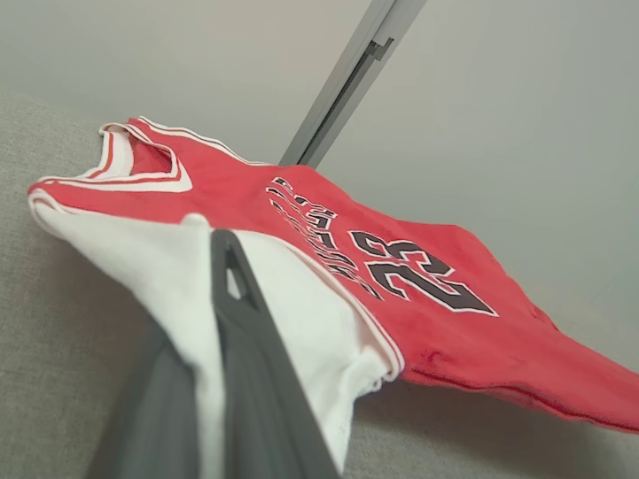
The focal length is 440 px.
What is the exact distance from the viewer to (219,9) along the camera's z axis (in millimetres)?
573

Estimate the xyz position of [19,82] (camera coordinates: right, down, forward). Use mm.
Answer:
(-441, -234, 560)

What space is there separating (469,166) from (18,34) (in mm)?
752

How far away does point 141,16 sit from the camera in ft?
1.815

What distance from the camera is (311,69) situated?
2.154ft

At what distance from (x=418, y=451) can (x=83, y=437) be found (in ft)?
0.530

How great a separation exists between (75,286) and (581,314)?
518 millimetres

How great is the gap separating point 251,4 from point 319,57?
0.127 m

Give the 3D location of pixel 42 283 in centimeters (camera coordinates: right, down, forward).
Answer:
(-12.7, 2.2, 18.2)

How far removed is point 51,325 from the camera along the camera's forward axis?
0.171 meters

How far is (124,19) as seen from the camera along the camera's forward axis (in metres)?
0.549

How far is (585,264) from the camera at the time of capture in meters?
1.026

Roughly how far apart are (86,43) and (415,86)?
498 mm

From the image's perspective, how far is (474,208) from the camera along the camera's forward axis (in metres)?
0.882

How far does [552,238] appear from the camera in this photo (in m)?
0.963

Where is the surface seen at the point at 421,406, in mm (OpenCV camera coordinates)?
(54, 91, 260)

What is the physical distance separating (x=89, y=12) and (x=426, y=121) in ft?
1.776

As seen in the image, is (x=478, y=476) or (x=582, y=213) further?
(x=582, y=213)

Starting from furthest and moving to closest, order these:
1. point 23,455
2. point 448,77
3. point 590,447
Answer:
point 448,77, point 590,447, point 23,455

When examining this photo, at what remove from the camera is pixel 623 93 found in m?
0.785

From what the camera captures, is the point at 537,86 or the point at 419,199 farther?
the point at 419,199

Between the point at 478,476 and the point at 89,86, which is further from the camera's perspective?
the point at 89,86

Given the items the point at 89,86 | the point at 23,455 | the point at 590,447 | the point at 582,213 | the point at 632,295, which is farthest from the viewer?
the point at 632,295
